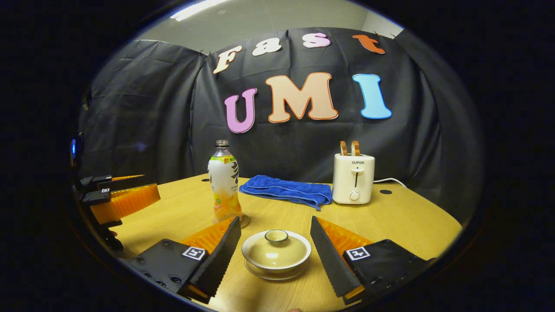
**The lidded teacup located at x=276, y=252 — depth in centimeters? A rough figure will do.**
12cm

**How far away does the spot at pixel x=267, y=76 sit from the point where this was shot in centimeters? A rough figure will do.**
75cm

**The spot at pixel x=265, y=110 — depth in centimeters? A rough figure will do.**
78cm

**Say how far the lidded teacup located at x=276, y=252 is from the spot at pixel x=265, y=110. In centimeters, please. A rough figure will do.**
80cm

**Depth to the spot at pixel x=243, y=197, please. In centimeters, please. A rough figure will do.**
47cm

**Quick one: depth of the spot at pixel x=375, y=130 in centimeters? A rough figure will do.**
55cm

